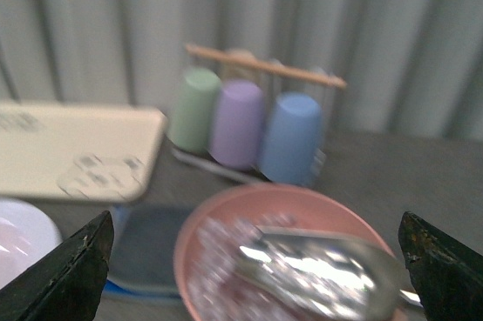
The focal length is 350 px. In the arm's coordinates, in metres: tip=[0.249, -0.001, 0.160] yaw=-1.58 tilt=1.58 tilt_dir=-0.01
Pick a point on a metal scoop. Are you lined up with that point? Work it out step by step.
Metal scoop: pixel (339, 277)
Where the gripper would land if lowered vertically: below the picture
Error right in the picture ≈ 0.101 m
Error up in the picture ≈ 0.131 m
Picture right, in the arm's axes = (cos(yaw), sin(yaw)) = (cos(-1.58), sin(-1.58)) = (-0.009, -1.000)
Picture up, in the arm's axes = (-sin(yaw), cos(yaw)) = (1.000, -0.009)
Move = error right × picture right + error up × picture up = 0.101 × (-0.009, -1.000) + 0.131 × (1.000, -0.009) = (0.130, -0.102) m
Target = tip + move = (0.249, -0.001) + (0.130, -0.102) = (0.379, -0.103) m
Length of the move = √(0.130² + (-0.102)²) = 0.165 m
Lined up (within 0.02 m)? 0.165 ≥ 0.02, so no
